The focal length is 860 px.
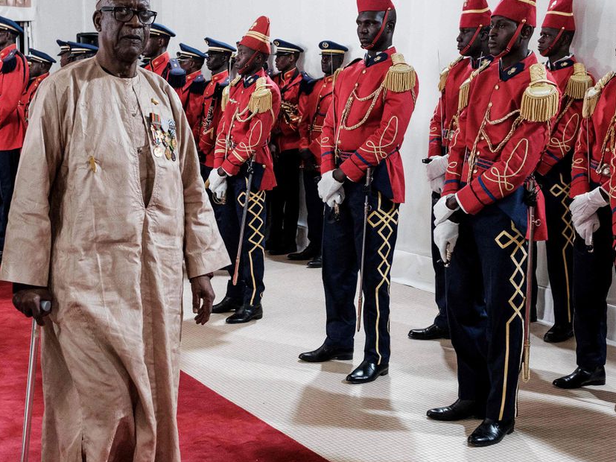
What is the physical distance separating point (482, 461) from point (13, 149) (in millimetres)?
5080

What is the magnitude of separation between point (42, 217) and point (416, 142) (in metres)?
4.89

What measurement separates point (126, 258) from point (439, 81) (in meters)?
3.96

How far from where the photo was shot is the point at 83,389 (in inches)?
95.9

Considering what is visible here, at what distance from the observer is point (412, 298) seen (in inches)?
255

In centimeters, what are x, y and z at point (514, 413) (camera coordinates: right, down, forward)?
(87, 77, 374)

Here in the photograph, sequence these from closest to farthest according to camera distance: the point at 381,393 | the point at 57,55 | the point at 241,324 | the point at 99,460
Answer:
the point at 99,460 < the point at 381,393 < the point at 241,324 < the point at 57,55

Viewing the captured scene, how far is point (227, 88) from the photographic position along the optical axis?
20.1 feet

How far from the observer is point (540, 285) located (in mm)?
5933

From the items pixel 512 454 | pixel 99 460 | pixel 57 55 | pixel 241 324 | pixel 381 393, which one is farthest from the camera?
pixel 57 55

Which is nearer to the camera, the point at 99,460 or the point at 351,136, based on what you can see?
the point at 99,460

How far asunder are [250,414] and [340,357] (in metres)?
1.00

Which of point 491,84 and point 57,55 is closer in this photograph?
point 491,84

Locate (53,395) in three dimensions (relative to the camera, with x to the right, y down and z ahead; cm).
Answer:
(-75, 48, 250)

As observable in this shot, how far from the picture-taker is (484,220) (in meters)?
3.58

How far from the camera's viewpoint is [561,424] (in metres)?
3.94

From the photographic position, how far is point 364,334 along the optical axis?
5.31 metres

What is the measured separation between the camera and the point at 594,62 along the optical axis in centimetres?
545

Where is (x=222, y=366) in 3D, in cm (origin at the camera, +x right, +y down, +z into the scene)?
(-46, 73, 460)

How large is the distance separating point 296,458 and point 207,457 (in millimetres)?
349

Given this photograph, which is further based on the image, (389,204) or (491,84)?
(389,204)

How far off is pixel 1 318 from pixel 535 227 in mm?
3379

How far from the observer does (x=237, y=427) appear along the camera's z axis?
3.73m
